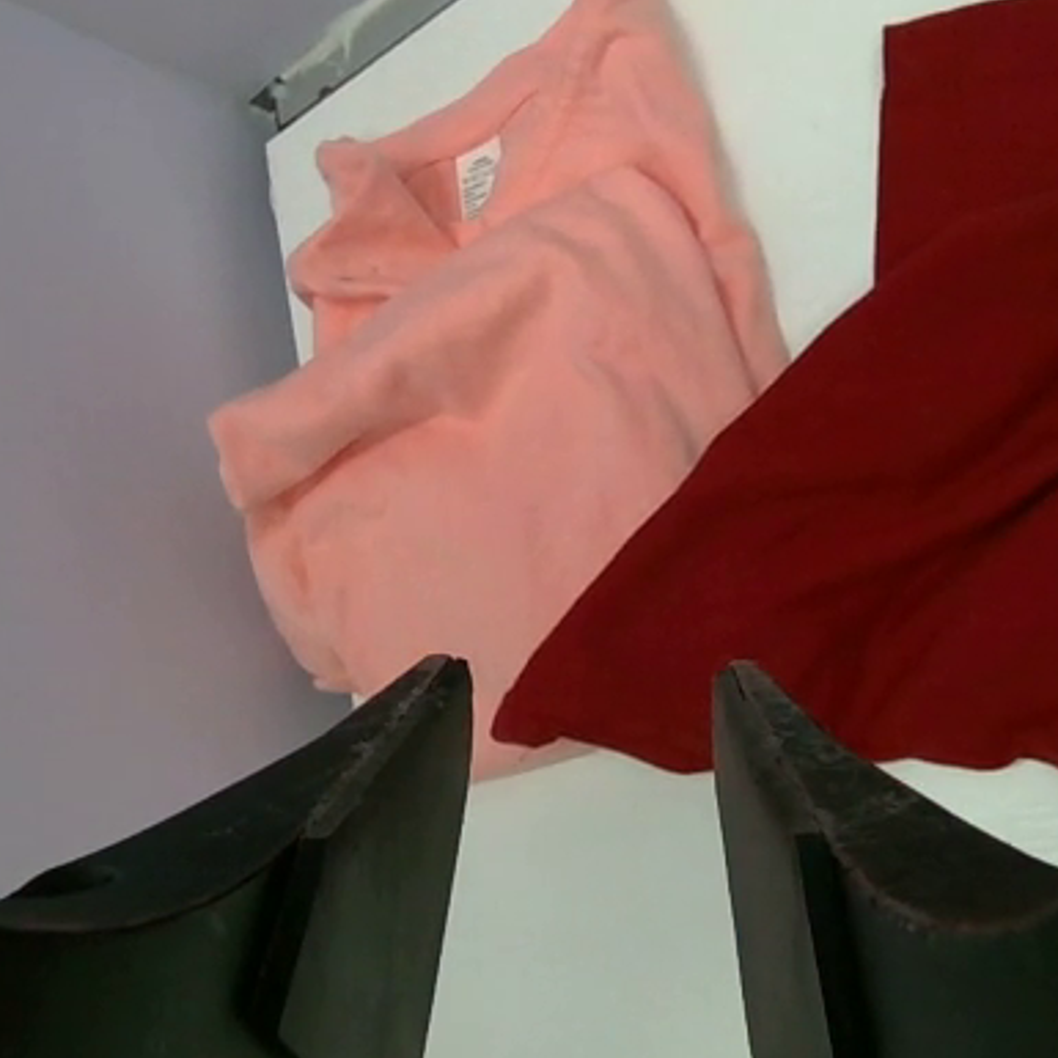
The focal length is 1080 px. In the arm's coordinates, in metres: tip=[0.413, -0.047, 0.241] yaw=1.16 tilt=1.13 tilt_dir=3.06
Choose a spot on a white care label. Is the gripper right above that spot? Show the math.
White care label: pixel (479, 166)
Going straight down, the gripper lands at: (1008, 681)
Gap right in the picture ~ -0.204 m
Gap up in the picture ~ 0.223 m
Picture right, in the arm's axes = (cos(yaw), sin(yaw)) = (cos(1.16), sin(1.16)) = (0.399, 0.917)
Picture up, in the arm's axes = (-sin(yaw), cos(yaw)) = (-0.917, 0.399)
Move = gap right * picture right + gap up * picture up = -0.204 * (0.399, 0.917) + 0.223 * (-0.917, 0.399) = (-0.286, -0.098) m
New position = tip + move = (0.413, -0.047) + (-0.286, -0.098) = (0.127, -0.145) m
Distance to move = sqrt((-0.286)**2 + (-0.098)**2) = 0.302 m
Lined up (within 0.02 m)? 0.302 >= 0.02, so no
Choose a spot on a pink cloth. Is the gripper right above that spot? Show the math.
Pink cloth: pixel (539, 344)
Going straight down, the gripper lands at: (1008, 681)
Gap right in the picture ~ -0.149 m
Gap up in the picture ~ 0.125 m
Picture right, in the arm's axes = (cos(yaw), sin(yaw)) = (cos(1.16), sin(1.16)) = (0.399, 0.917)
Picture up, in the arm's axes = (-sin(yaw), cos(yaw)) = (-0.917, 0.399)
Move = gap right * picture right + gap up * picture up = -0.149 * (0.399, 0.917) + 0.125 * (-0.917, 0.399) = (-0.174, -0.087) m
New position = tip + move = (0.413, -0.047) + (-0.174, -0.087) = (0.239, -0.134) m
Distance to move = sqrt((-0.174)**2 + (-0.087)**2) = 0.195 m
Lined up (within 0.02 m)? 0.195 >= 0.02, so no
